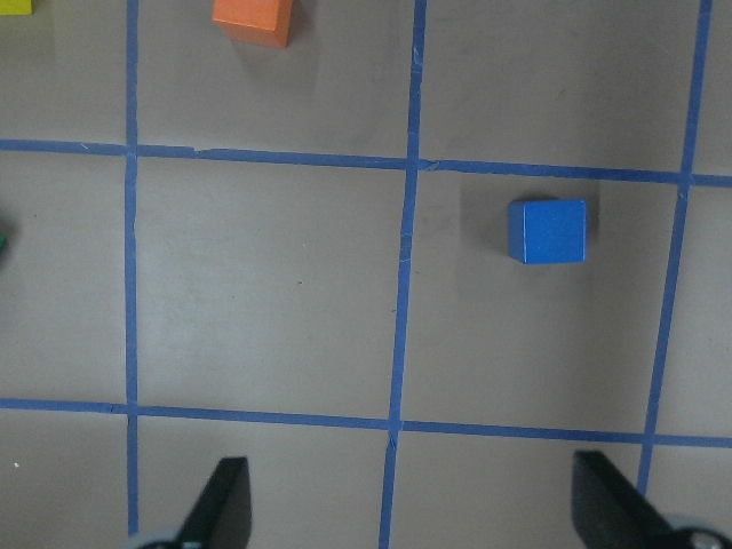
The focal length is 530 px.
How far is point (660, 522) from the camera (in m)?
0.111
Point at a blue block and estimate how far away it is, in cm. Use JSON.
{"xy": [547, 229], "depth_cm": 41.4}
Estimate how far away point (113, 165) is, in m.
0.462
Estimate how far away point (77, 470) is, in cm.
50.5
